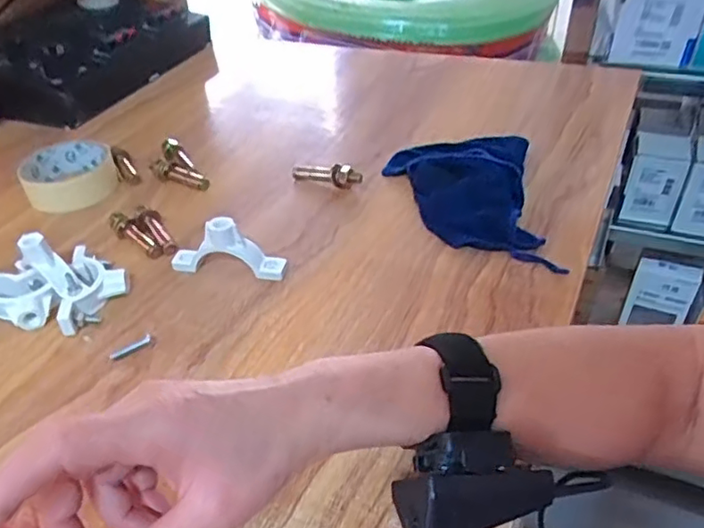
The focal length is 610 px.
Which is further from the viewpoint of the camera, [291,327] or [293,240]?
[293,240]

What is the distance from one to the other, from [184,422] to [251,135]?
47.2cm

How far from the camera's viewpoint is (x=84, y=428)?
204 mm

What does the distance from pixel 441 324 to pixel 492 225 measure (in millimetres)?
102

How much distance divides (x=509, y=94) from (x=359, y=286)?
43.1cm

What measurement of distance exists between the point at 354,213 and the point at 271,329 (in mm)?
159

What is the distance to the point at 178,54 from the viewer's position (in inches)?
33.97

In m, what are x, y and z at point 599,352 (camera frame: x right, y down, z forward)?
(0.123, 0.045, 0.312)

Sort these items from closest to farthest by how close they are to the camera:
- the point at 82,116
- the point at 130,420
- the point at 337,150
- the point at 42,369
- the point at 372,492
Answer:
the point at 130,420 → the point at 372,492 → the point at 42,369 → the point at 337,150 → the point at 82,116

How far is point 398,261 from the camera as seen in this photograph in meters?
0.465

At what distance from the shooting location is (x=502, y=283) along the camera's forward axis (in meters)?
0.440

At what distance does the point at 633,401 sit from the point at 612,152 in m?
0.347

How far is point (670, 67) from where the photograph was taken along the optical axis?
0.777 metres

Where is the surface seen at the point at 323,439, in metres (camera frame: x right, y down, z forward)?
(-0.012, 0.075, 0.252)

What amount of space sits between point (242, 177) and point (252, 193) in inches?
1.19

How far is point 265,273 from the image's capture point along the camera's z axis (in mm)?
452

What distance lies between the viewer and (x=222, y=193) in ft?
1.845

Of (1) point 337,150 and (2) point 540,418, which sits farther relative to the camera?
(1) point 337,150

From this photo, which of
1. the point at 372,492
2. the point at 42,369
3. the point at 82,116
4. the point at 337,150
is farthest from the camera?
the point at 82,116

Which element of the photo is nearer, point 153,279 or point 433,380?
point 433,380

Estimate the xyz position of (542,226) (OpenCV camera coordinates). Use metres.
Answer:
(0.154, -0.029, 0.515)

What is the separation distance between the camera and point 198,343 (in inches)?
15.72

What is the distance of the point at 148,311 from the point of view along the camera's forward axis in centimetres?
42.6
